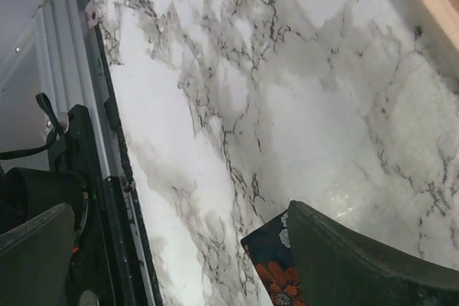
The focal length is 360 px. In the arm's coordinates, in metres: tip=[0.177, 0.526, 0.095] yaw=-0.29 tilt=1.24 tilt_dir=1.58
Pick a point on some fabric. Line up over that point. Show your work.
Fabric: at (266, 244)
Spot straight below the gripper: (271, 222)
Offset right in the picture ≈ 0.007 m
Offset up in the picture ≈ -0.013 m
Picture right, in the arm's axes = (cos(yaw), sin(yaw)) = (cos(-0.29), sin(-0.29)) = (0.958, -0.286)
Picture up, in the arm's axes = (-sin(yaw), cos(yaw)) = (0.286, 0.958)
Move = offset right · picture right + offset up · picture up = 0.007 · (0.958, -0.286) + (-0.013) · (0.286, 0.958) = (0.003, -0.014) m
New position = tip + move = (0.177, 0.526) + (0.003, -0.014) = (0.180, 0.512) m
Distance to move = √(0.003² + (-0.014)²) = 0.014 m
Lined up before moving (within 0.02 m)? 0.014 < 0.02, so yes
